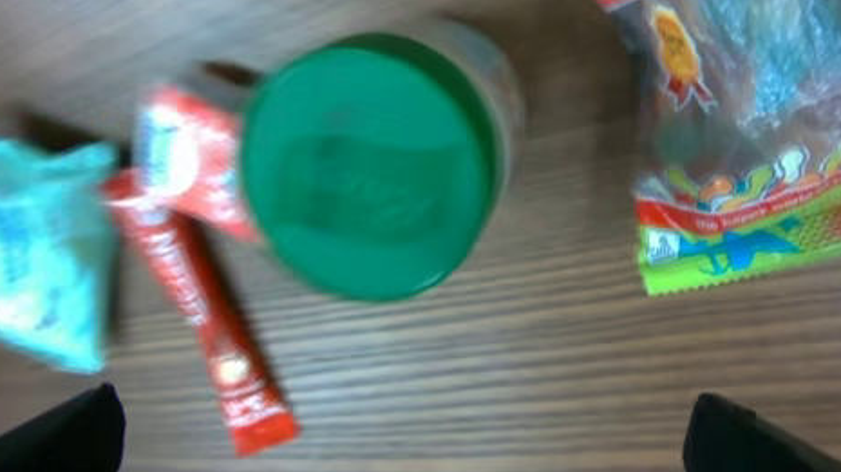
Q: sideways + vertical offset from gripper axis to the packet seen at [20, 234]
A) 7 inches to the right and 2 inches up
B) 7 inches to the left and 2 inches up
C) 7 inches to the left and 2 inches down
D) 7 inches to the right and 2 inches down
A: C) 7 inches to the left and 2 inches down
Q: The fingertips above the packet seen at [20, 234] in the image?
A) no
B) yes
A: A) no
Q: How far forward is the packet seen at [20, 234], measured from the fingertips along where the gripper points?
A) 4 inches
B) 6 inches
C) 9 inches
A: B) 6 inches
